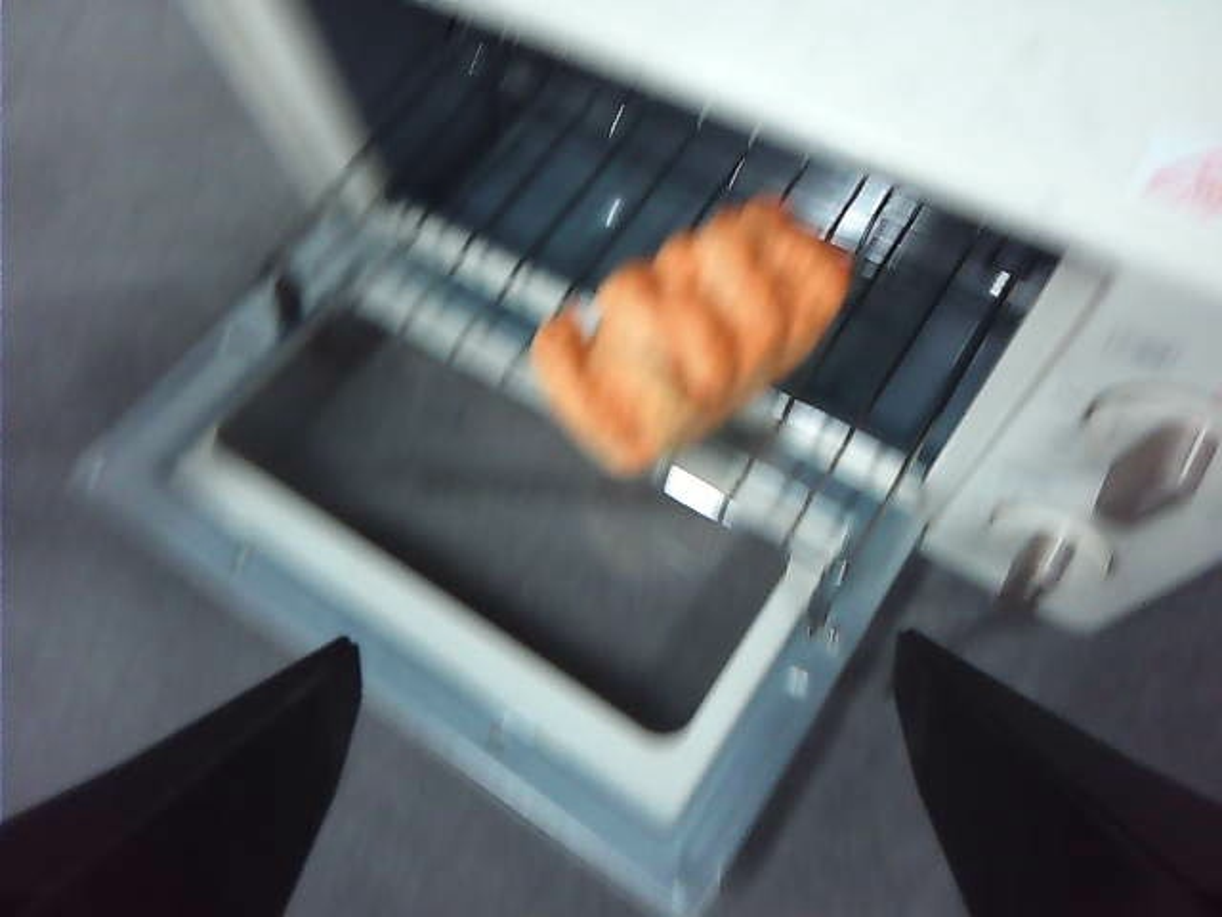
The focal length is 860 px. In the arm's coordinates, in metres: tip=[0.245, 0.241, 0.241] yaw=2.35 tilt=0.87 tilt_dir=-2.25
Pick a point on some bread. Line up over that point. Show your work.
Bread: pixel (707, 323)
Going straight down, the gripper lands at: (692, 812)
Gap right in the image ≈ 0.012 m
Gap up in the image ≈ 0.125 m
Image right, in the arm's axes = (cos(yaw), sin(yaw)) = (cos(2.35), sin(2.35)) = (-0.703, 0.711)
Image up, in the arm's axes = (-sin(yaw), cos(yaw)) = (-0.711, -0.703)
Move = gap right × image right + gap up × image up = 0.012 × (-0.703, 0.711) + 0.125 × (-0.711, -0.703) = (-0.097, -0.079) m
Goal = tip + move = (0.245, 0.241) + (-0.097, -0.079) = (0.148, 0.162) m
Length of the move = √((-0.097)² + (-0.079)²) = 0.125 m
Already lined up (within 0.02 m)? 0.125 ≥ 0.02, so no
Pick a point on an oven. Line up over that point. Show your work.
Oven: pixel (621, 650)
Going straight down, the gripper lands at: (692, 812)
Gap right in the image ≈ -0.028 m
Gap up in the image ≈ 0.063 m
Image right, in the arm's axes = (cos(yaw), sin(yaw)) = (cos(2.35), sin(2.35)) = (-0.703, 0.711)
Image up, in the arm's axes = (-sin(yaw), cos(yaw)) = (-0.711, -0.703)
Move = gap right × image right + gap up × image up = -0.028 × (-0.703, 0.711) + 0.063 × (-0.711, -0.703) = (-0.025, -0.064) m
Goal = tip + move = (0.245, 0.241) + (-0.025, -0.064) = (0.220, 0.177) m
Length of the move = √((-0.025)² + (-0.064)²) = 0.069 m
Already lined up (within 0.02 m)? 0.069 ≥ 0.02, so no
